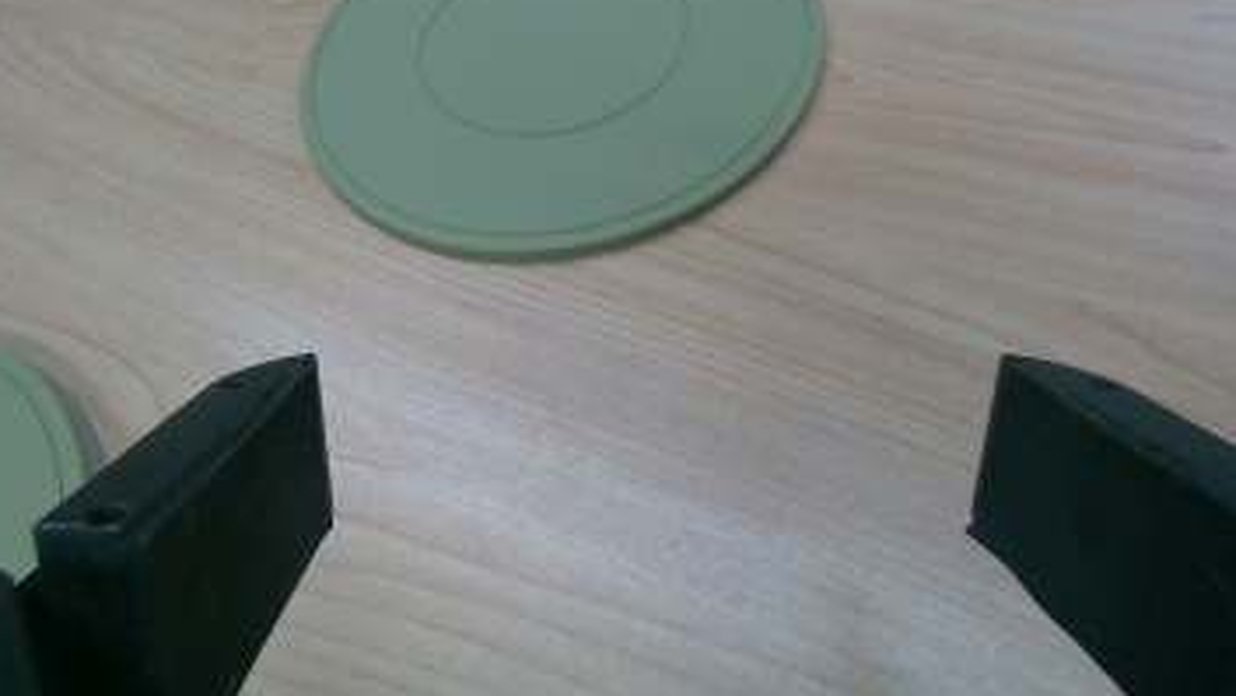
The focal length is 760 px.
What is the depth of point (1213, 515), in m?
0.06
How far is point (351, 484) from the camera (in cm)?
17.6
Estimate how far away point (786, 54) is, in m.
0.22
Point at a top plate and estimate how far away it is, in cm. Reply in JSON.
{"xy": [565, 68], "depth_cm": 22.9}
